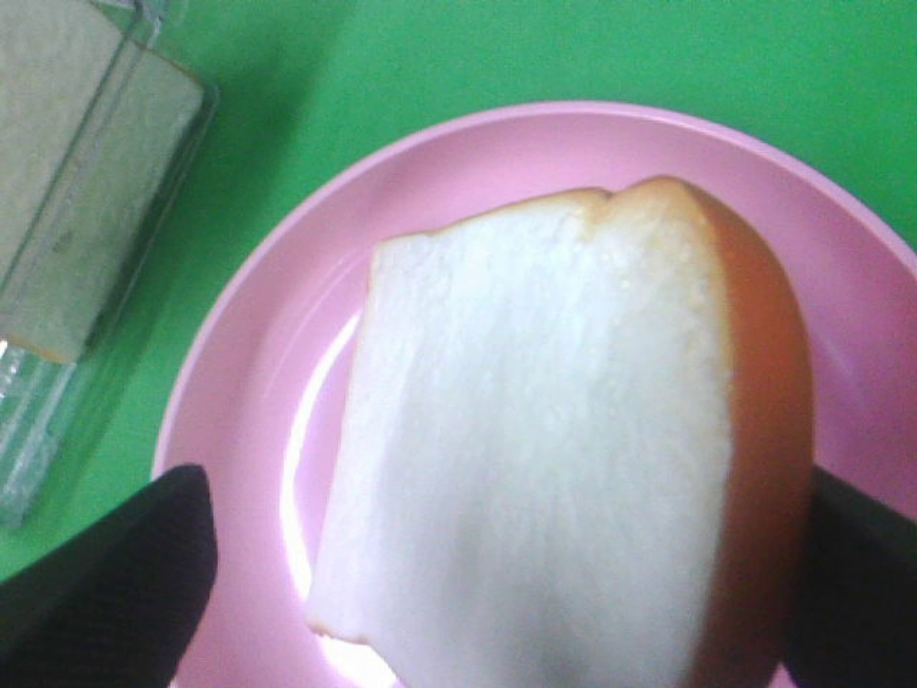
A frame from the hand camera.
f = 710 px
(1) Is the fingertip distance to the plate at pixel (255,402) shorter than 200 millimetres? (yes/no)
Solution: Yes.
